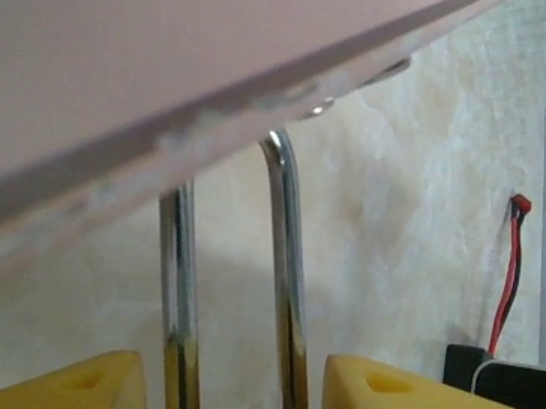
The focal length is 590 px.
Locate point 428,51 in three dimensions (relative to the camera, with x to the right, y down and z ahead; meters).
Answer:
(0.081, -0.081, 0.313)

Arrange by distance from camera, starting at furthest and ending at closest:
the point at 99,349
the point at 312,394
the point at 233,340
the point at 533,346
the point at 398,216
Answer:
1. the point at 533,346
2. the point at 398,216
3. the point at 312,394
4. the point at 233,340
5. the point at 99,349

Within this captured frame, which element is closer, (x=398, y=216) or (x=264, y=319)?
(x=264, y=319)

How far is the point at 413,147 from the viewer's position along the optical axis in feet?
0.956

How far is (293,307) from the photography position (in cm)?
9.6

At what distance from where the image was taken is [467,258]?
364 mm

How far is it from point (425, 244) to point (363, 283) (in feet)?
0.240

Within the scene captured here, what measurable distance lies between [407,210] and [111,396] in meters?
0.227

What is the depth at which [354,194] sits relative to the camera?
238 mm

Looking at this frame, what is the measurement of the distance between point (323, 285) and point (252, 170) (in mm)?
59

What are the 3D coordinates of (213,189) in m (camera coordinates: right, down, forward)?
(-0.017, -0.004, 0.164)

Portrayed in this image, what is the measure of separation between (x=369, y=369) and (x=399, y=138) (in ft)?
0.663

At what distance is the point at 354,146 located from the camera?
0.781ft

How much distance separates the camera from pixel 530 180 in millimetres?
522

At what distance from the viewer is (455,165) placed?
34.7cm

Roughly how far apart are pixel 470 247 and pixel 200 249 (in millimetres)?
254

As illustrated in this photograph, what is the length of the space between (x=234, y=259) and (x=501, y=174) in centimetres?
32.4

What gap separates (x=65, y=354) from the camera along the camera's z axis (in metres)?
0.123

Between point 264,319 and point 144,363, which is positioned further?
point 264,319

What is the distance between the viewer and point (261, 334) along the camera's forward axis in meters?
0.183

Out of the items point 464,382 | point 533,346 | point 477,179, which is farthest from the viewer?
point 533,346

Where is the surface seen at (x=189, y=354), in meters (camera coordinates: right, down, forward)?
(-0.011, 0.019, 0.077)

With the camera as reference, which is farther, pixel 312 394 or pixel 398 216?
pixel 398 216
